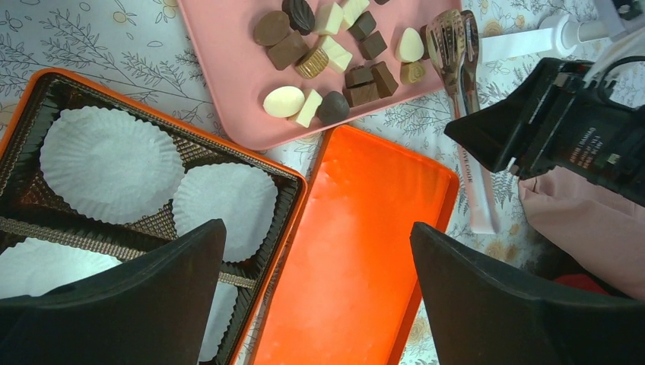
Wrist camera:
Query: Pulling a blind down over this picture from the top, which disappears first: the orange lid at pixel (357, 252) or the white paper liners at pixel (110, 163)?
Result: the white paper liners
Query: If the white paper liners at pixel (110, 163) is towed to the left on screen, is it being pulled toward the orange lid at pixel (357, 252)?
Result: no
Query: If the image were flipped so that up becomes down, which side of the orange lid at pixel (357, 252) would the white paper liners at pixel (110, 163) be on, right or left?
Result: left
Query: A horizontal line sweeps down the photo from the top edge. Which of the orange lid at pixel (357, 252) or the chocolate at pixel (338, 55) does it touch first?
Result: the chocolate
